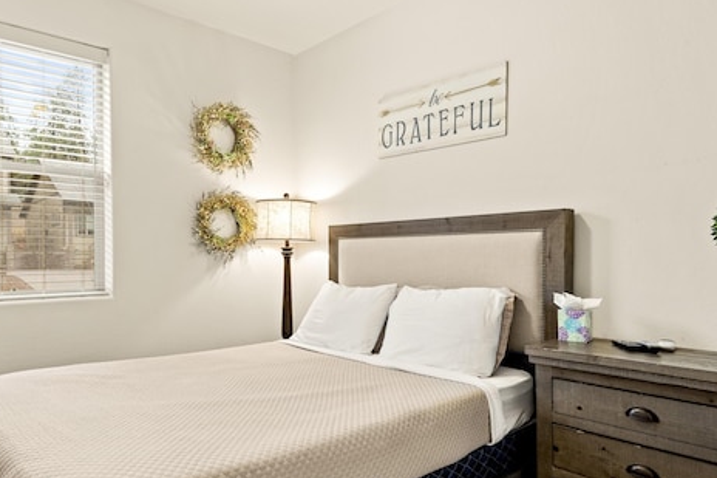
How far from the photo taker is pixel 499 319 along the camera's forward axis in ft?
7.57

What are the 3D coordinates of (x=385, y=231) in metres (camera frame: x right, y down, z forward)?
(0.16, -0.04, 3.16)

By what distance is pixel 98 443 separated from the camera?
1325 mm

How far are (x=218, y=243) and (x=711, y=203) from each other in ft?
8.75

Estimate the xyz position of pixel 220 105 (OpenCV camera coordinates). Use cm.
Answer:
(-93, -88, 348)

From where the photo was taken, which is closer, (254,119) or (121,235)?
(121,235)

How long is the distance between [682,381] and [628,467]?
0.37 metres

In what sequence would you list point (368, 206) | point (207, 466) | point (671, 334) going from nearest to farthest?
point (207, 466) → point (671, 334) → point (368, 206)

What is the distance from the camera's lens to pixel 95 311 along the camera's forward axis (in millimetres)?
2918

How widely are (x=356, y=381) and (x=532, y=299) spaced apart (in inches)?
36.8

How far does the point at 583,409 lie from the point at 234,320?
2356 millimetres

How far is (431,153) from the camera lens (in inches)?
119

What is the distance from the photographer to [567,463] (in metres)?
1.93

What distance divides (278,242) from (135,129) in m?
1.23

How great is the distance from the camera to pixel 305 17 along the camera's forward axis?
3375 mm

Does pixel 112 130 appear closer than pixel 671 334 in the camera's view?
No

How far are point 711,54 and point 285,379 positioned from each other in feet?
6.88

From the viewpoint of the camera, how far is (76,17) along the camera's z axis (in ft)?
9.58

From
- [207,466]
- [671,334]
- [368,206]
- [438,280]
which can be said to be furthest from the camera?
[368,206]

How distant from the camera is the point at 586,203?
2.37 meters

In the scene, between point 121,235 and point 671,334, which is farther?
point 121,235

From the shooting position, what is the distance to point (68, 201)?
2.94 metres

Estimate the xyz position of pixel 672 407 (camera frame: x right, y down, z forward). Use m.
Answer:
(1.02, 0.55, 1.69)
